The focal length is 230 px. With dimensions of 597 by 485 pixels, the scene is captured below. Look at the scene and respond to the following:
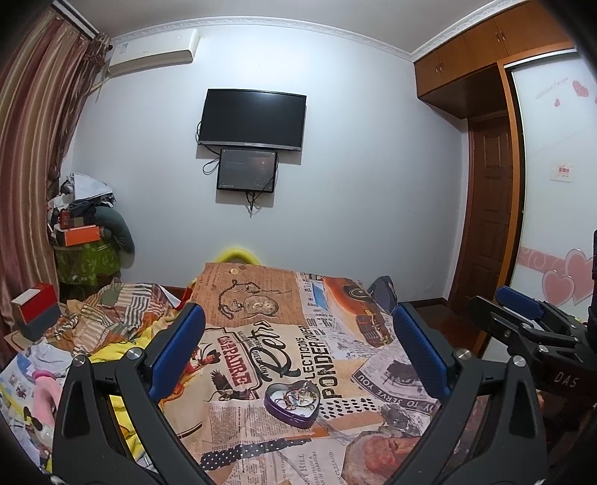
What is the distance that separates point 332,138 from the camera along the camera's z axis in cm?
162.8

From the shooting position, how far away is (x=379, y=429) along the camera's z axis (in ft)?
0.970

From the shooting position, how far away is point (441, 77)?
50.57 inches

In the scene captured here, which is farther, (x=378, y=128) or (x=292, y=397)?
(x=378, y=128)

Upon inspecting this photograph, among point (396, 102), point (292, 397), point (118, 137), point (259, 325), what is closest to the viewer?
point (292, 397)

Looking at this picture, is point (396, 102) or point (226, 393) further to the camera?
point (396, 102)

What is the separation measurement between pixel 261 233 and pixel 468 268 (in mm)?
1983

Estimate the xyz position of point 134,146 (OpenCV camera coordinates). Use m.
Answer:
(-1.299, -0.741, 1.346)

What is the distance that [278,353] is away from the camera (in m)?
0.488

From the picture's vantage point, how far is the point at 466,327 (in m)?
1.645

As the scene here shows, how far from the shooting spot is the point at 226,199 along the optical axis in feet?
5.165

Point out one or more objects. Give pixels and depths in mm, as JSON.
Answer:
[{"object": "bed", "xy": [261, 302], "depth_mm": 844}]

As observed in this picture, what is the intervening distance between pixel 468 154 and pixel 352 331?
2272 millimetres

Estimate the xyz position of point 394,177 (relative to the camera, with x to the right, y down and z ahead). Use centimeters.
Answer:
(80.2, -53.8, 177.7)

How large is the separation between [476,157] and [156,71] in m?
3.078

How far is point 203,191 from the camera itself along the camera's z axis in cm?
153.3

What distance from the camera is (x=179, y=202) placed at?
59.46 inches

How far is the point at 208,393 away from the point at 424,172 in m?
2.191
